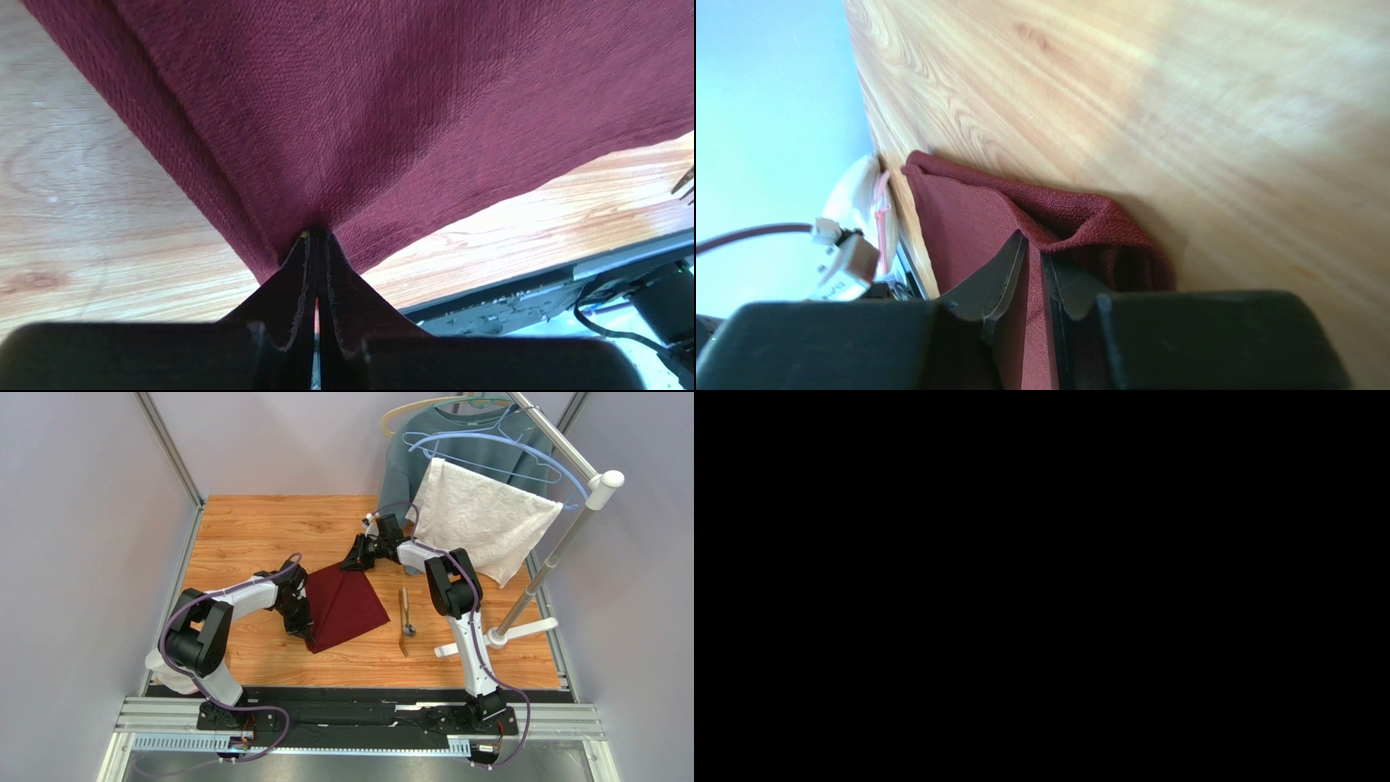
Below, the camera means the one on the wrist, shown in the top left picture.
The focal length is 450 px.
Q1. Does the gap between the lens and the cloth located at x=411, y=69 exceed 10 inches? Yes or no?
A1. no

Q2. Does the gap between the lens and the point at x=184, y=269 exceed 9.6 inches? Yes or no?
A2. no

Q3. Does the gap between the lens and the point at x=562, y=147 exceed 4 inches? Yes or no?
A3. yes

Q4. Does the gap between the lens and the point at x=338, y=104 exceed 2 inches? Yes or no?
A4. yes

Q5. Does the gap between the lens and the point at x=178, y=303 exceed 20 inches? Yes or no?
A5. no

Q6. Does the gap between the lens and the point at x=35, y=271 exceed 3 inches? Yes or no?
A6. yes

